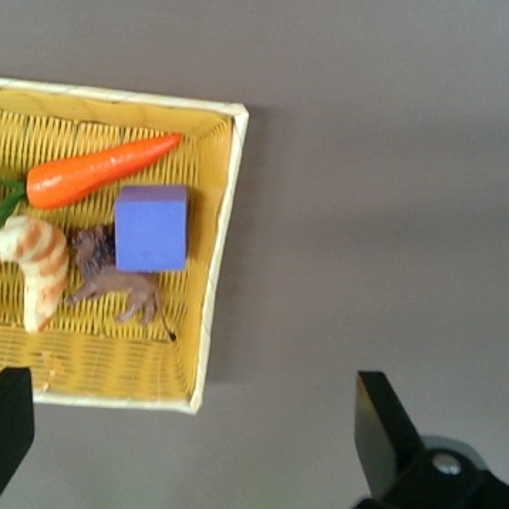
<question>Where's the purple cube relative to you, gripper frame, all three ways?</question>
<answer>5.9 cm left; 0.2 cm up; 30.4 cm forward</answer>
